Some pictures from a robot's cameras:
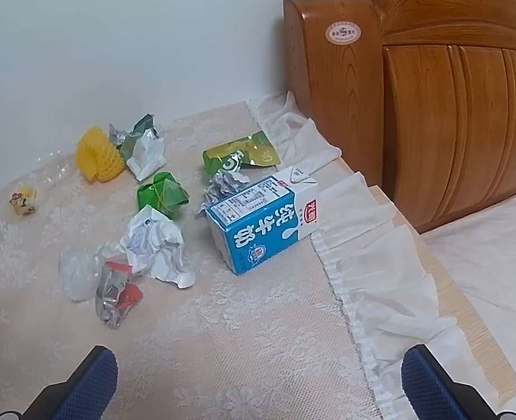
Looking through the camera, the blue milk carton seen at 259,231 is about 31.8 cm away.
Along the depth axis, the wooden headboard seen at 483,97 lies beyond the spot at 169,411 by 31.8 cm.
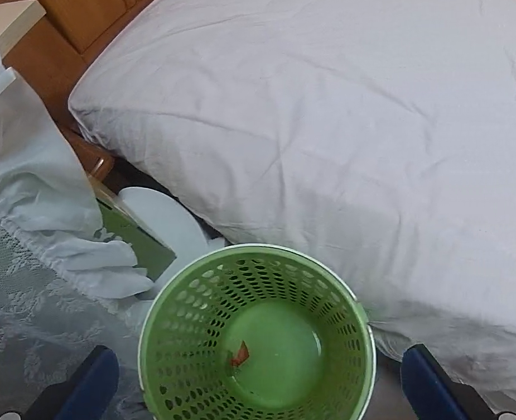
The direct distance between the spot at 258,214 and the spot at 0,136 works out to 32.5 cm.
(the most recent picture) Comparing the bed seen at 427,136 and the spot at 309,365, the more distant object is the spot at 309,365.
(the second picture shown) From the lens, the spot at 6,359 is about 29.6 cm away.
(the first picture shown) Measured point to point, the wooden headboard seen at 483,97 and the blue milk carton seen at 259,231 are 56.9 cm apart.
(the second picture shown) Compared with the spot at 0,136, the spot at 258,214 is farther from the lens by 25.1 cm.
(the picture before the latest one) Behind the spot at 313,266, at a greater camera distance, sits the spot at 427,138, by 22.5 cm.
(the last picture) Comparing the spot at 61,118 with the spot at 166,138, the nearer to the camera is the spot at 166,138.
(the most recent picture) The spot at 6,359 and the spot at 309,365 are 48.3 cm apart.
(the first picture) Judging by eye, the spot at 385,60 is 50.1 cm from the camera.
